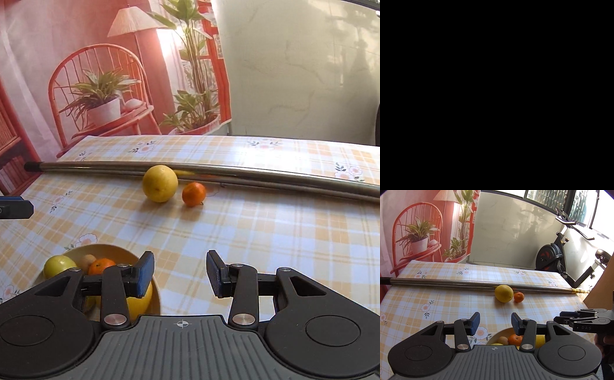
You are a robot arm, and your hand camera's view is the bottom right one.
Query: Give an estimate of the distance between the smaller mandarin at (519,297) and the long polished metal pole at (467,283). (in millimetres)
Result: 178 millimeters.
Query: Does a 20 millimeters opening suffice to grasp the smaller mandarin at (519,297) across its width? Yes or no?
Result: No.
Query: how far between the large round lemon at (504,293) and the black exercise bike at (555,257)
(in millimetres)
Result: 1064 millimeters.
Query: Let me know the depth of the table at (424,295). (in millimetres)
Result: 307 millimeters.
